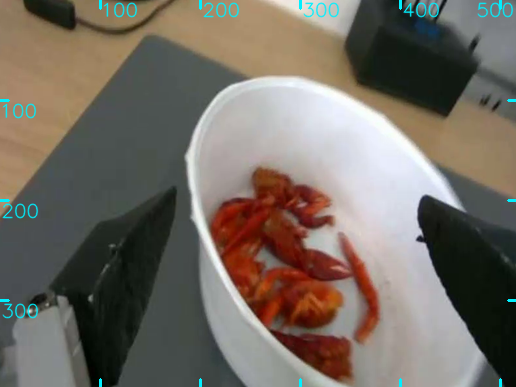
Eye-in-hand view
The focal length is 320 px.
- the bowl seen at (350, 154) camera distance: 32.9 centimeters
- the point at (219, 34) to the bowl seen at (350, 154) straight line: 31.8 centimeters
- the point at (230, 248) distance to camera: 27.0 centimeters
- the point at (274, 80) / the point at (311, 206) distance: 10.5 centimeters
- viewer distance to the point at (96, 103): 36.1 centimeters
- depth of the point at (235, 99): 27.9 centimeters
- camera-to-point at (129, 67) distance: 41.6 centimeters
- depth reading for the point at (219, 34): 54.3 centimeters
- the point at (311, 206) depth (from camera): 33.4 centimeters
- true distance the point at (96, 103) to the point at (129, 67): 7.4 centimeters
